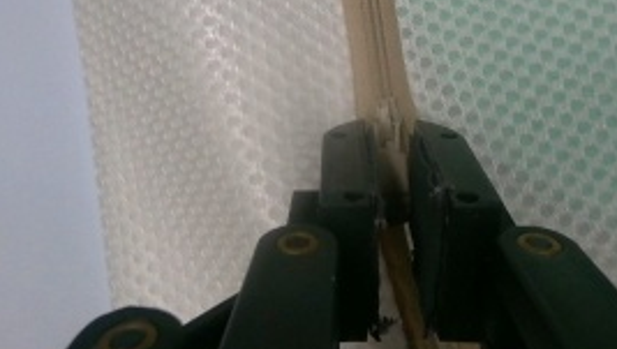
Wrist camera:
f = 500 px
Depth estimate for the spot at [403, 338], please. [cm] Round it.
Seen from the camera, the spot at [403, 338] lies at a depth of 9 cm.

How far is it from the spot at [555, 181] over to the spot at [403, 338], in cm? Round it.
Straight-line distance, the spot at [555, 181] to the spot at [403, 338]: 7 cm.

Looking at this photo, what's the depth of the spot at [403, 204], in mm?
Along the camera's viewing axis, the spot at [403, 204] is 96 mm out.

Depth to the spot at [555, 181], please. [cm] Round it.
The spot at [555, 181] lies at roughly 13 cm from the camera.

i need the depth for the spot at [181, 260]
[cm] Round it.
Along the camera's viewing axis, the spot at [181, 260] is 13 cm out.

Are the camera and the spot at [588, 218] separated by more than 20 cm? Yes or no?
no

